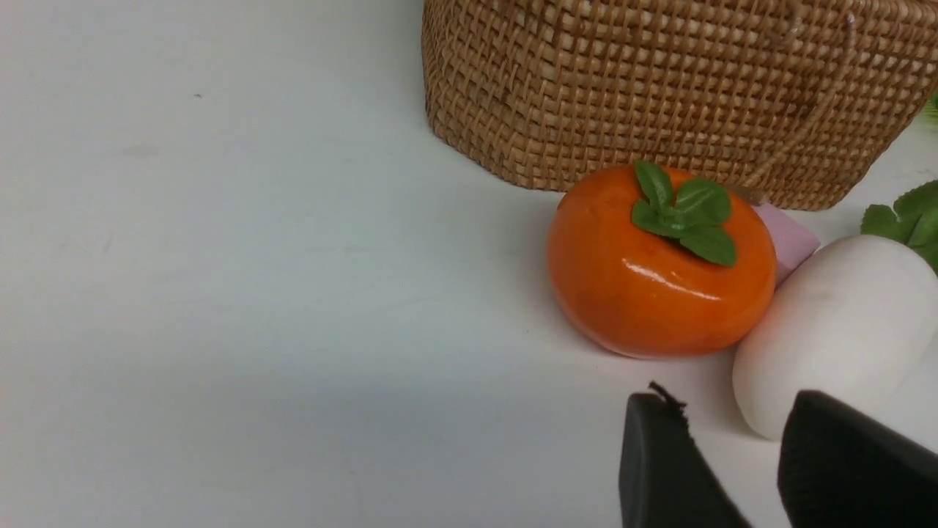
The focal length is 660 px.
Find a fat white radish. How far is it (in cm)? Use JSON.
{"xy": [841, 336], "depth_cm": 22.8}
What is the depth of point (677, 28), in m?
0.274
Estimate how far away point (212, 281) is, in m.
0.246
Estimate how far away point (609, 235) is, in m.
0.222
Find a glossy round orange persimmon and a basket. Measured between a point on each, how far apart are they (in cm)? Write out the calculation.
Glossy round orange persimmon: at (662, 305), depth ≈ 21.9 cm
Basket: at (760, 94), depth ≈ 30.3 cm
Difference across the image ≈ 11.4 cm
Depth difference = 30.3 - 21.9 = 8.4 cm
Total distance = √(difference across the image² + depth difference²) = √(11.4² + 8.4²) = 14.2 cm
